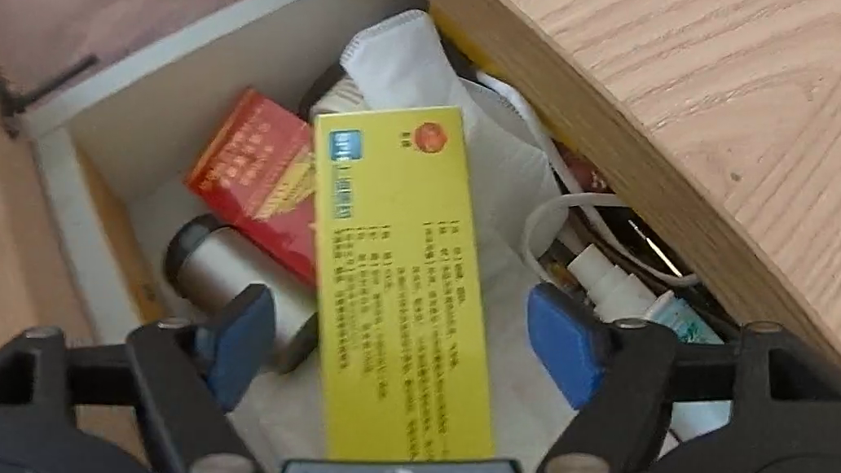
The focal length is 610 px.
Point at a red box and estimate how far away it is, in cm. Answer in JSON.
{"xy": [252, 177], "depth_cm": 26.2}
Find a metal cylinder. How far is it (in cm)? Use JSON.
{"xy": [221, 265], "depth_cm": 23.3}
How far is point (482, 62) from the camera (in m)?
0.272
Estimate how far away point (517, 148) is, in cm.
25.2
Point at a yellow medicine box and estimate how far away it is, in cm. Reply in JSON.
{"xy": [404, 274], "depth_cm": 19.6}
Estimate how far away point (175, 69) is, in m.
0.246
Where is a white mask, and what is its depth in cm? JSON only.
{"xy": [433, 87], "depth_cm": 25.2}
